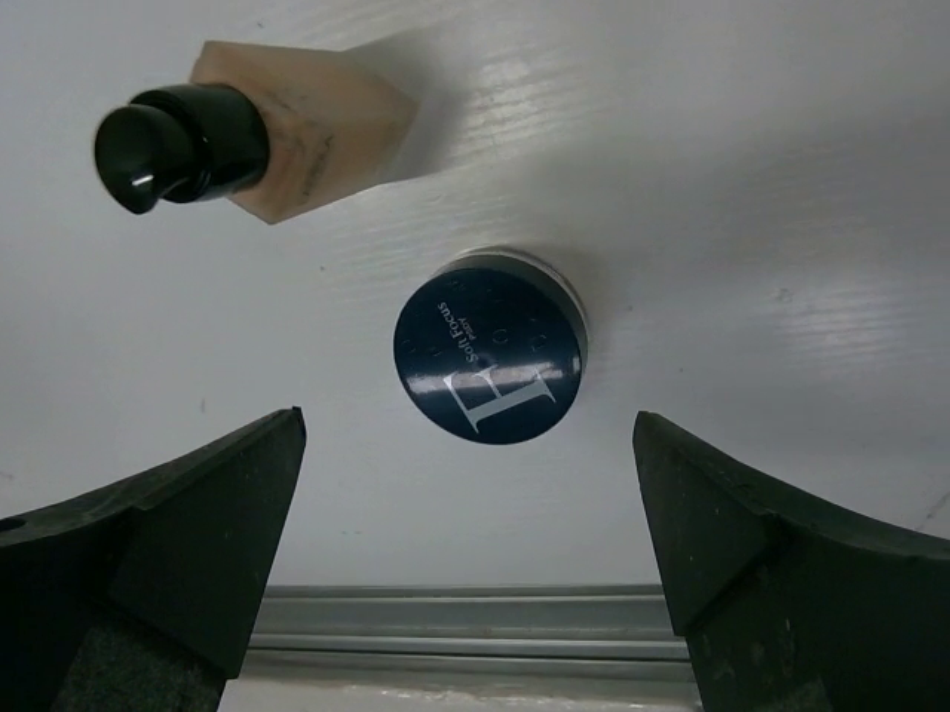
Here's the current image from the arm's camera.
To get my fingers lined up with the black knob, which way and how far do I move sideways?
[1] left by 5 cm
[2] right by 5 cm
[1]
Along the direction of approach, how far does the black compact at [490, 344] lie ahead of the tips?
4 cm
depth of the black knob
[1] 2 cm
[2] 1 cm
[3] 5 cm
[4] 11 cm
[4]
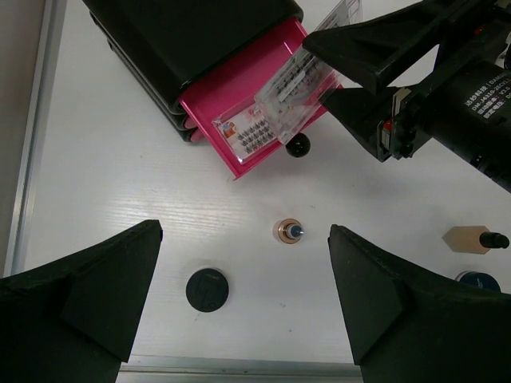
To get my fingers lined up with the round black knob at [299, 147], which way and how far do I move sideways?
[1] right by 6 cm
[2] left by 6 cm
[1]
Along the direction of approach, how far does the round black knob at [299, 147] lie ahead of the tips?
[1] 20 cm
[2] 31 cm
[1]
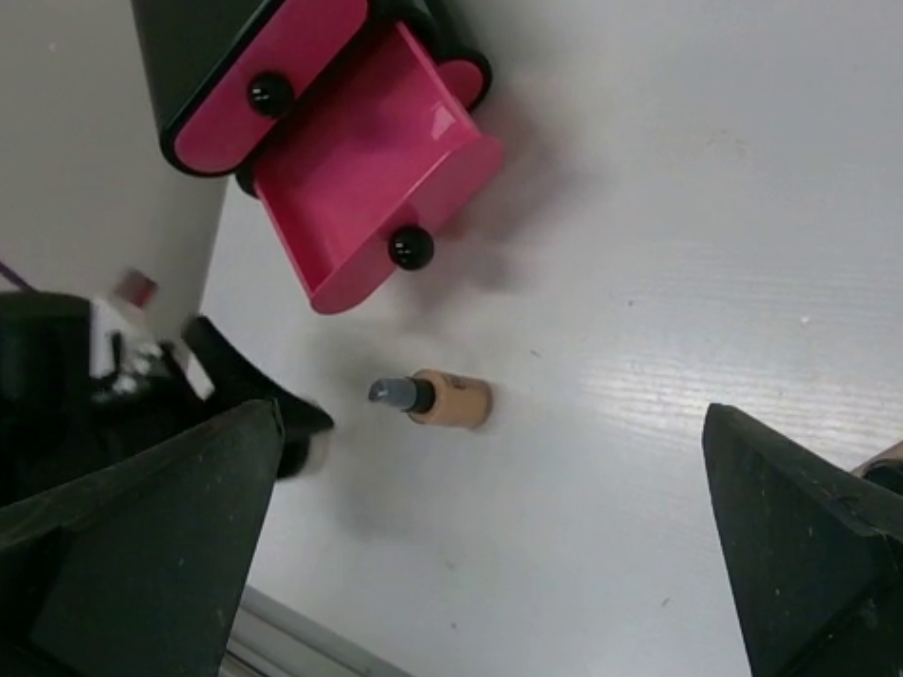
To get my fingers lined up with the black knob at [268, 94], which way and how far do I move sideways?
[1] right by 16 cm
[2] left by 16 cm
[2]
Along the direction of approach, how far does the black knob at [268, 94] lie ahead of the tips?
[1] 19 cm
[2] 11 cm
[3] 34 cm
[3]
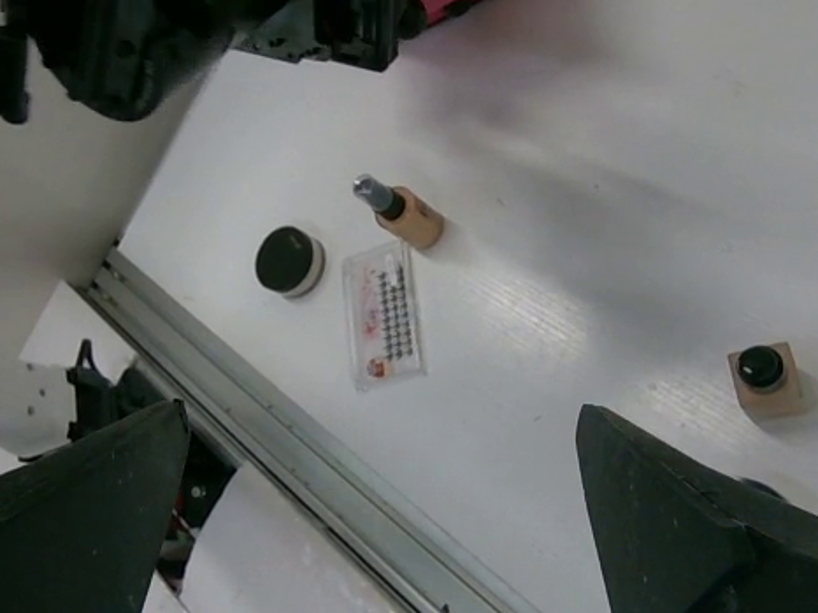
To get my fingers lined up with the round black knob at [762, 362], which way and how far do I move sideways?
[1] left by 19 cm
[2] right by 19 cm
[2]
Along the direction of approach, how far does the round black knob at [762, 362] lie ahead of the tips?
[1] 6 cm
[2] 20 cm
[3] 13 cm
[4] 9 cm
[3]
